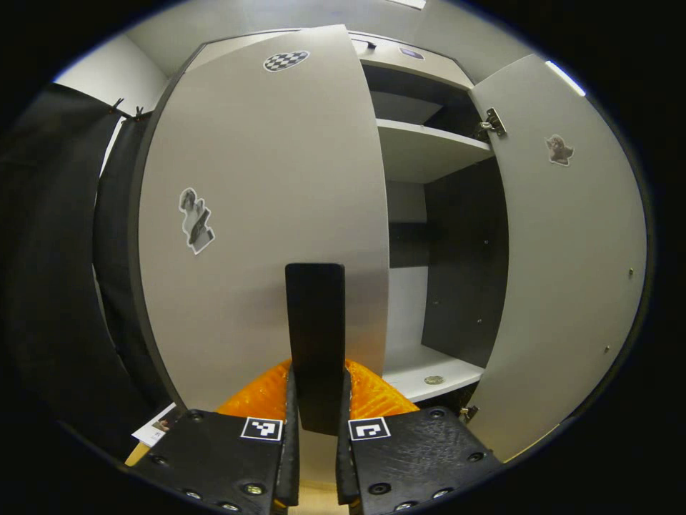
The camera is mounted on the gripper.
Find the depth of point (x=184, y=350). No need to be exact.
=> In camera coordinates, point (x=184, y=350) has a depth of 0.17 m.
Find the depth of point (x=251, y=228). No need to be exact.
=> In camera coordinates, point (x=251, y=228) has a depth of 0.18 m.
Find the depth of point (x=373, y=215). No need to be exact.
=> In camera coordinates, point (x=373, y=215) has a depth of 0.20 m.
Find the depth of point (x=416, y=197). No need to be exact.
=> In camera coordinates, point (x=416, y=197) has a depth of 0.48 m.
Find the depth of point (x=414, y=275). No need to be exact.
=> In camera coordinates, point (x=414, y=275) has a depth of 0.49 m.
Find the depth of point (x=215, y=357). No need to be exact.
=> In camera coordinates, point (x=215, y=357) has a depth of 0.18 m.
